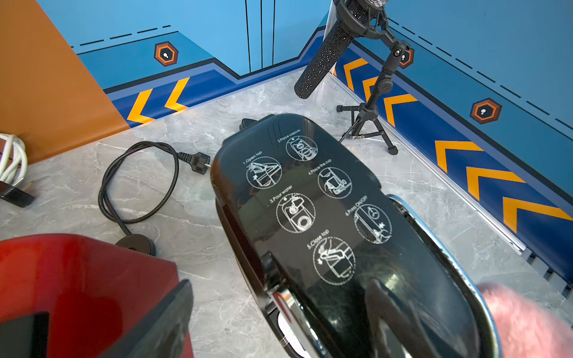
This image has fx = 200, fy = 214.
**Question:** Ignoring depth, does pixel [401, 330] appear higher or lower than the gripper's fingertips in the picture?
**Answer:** lower

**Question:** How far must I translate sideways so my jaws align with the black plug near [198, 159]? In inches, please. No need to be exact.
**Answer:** 6 inches left

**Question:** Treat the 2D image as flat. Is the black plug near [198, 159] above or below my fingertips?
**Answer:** above

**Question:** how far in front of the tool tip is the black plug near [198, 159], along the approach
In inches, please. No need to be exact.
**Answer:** around 11 inches

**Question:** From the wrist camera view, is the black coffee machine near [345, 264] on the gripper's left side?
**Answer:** no

